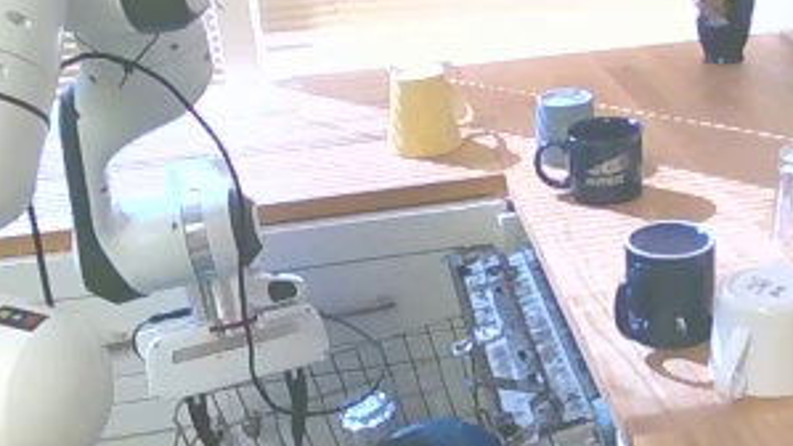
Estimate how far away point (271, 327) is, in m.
1.181
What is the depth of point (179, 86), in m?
0.890
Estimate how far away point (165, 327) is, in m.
1.149
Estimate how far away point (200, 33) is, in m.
0.898
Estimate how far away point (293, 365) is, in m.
1.190
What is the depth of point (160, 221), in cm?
103.2
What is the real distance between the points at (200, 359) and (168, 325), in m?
0.052
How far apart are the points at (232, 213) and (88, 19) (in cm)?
34.8
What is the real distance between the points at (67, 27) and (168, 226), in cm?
32.8
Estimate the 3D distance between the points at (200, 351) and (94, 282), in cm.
17.1
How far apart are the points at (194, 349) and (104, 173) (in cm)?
26.6
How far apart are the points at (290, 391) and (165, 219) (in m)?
0.270
